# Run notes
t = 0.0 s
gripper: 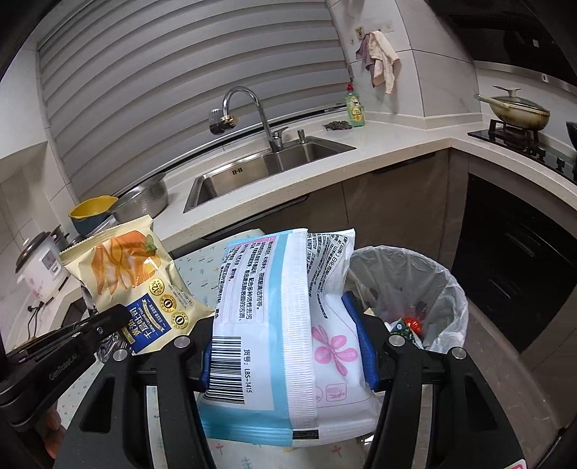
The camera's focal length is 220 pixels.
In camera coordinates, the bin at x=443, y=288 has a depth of 28.7 centimetres.
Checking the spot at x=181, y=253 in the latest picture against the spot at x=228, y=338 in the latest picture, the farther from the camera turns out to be the spot at x=181, y=253 in the latest picture.
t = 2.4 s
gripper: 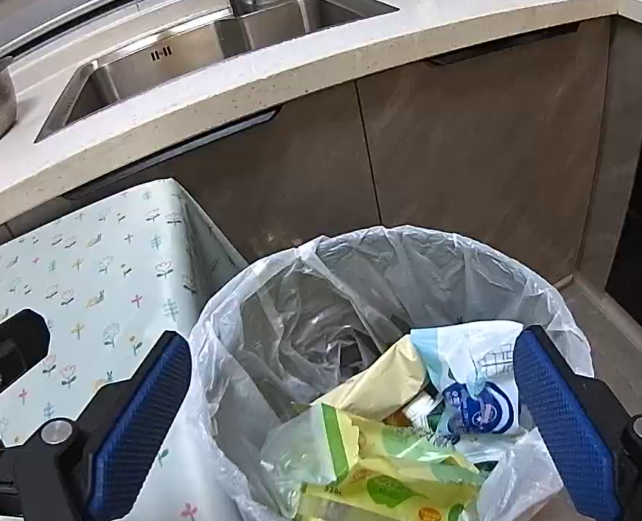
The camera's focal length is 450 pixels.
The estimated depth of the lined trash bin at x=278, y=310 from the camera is 35.7 centimetres.
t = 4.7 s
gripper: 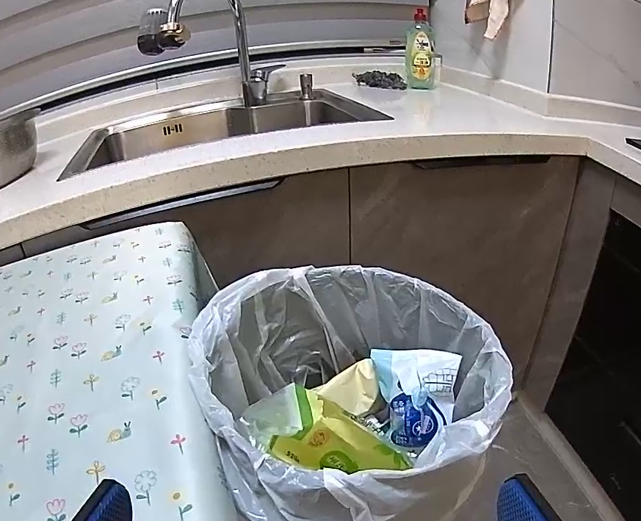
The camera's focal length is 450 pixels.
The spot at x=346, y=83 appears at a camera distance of 118.8 centimetres.
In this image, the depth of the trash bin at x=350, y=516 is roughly 25.0 centimetres.
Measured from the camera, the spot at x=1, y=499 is 23.3 centimetres away.
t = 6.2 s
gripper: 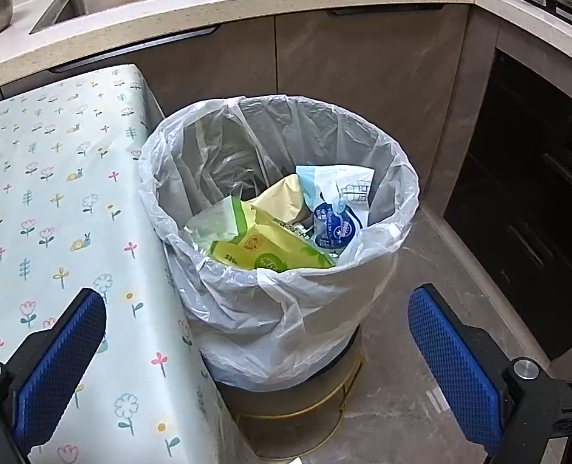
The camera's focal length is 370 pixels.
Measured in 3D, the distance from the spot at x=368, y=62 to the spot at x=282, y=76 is 20.3 centimetres.
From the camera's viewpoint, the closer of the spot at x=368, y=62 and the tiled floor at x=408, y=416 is the spot at x=368, y=62.
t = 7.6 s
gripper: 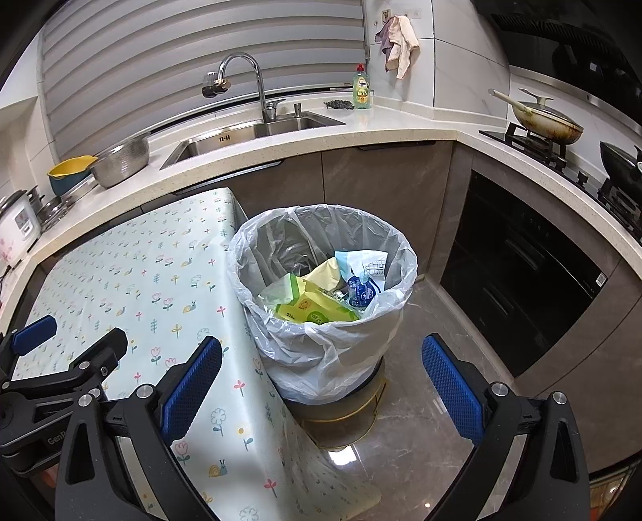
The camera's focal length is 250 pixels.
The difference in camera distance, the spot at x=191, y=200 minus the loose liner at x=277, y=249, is 9.3 centimetres.
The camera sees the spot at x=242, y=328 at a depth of 26.1 centimetres.
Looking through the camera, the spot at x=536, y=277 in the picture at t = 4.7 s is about 94.8 centimetres away.
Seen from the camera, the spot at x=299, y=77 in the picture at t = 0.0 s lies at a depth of 91.6 centimetres.
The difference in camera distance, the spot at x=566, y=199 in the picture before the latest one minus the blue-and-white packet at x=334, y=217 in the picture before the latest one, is 28.4 centimetres.
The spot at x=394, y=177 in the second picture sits 67.5 centimetres from the camera.
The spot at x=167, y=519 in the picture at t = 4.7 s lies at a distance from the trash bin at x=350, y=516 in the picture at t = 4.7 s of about 11.4 centimetres.
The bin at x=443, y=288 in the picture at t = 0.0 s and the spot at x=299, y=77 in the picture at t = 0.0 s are 112.7 centimetres apart.
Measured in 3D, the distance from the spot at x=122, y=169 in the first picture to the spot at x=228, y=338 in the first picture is 122.0 centimetres.
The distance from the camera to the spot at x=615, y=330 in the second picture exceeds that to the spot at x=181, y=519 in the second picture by 75.0 centimetres.
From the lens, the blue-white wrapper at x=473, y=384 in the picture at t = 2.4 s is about 31.5 centimetres away.
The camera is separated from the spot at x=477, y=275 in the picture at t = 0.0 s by 73.3 centimetres.
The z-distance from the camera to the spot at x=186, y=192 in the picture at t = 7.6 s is 53.5 centimetres.
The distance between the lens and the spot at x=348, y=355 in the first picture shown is 8.0 centimetres.
